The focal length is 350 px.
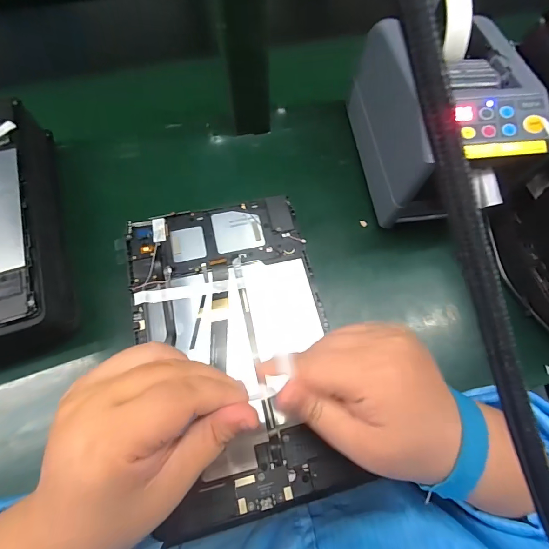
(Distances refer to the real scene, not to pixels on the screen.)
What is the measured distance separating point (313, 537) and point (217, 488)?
0.236 feet

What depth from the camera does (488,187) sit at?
0.906 ft

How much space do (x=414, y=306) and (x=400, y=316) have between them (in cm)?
1.7

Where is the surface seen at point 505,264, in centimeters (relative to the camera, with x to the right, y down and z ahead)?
(23.7, -1.0, 34.6)

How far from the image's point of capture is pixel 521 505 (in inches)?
9.16

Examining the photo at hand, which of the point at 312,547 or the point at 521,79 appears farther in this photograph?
the point at 521,79

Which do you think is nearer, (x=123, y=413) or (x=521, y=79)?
(x=123, y=413)

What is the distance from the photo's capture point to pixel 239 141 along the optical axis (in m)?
0.415

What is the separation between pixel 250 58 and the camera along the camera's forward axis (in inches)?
13.30

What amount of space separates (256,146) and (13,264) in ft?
0.870

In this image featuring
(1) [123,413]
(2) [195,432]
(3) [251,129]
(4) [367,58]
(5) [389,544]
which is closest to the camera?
(1) [123,413]

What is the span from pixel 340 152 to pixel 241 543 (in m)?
0.386

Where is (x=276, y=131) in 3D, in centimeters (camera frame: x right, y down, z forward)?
(0.4, -17.1, 42.5)

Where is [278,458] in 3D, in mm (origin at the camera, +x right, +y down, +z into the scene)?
(4, 125, 237)

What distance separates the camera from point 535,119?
261 mm

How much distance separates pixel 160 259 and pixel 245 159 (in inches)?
6.89

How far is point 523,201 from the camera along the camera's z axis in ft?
1.109

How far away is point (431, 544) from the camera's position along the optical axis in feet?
0.635

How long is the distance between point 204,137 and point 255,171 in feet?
0.247

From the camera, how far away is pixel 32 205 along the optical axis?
318 mm

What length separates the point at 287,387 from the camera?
17.4 cm

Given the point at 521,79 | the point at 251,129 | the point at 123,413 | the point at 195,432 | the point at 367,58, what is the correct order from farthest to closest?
the point at 251,129
the point at 367,58
the point at 521,79
the point at 195,432
the point at 123,413

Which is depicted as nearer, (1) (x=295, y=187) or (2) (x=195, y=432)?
(2) (x=195, y=432)
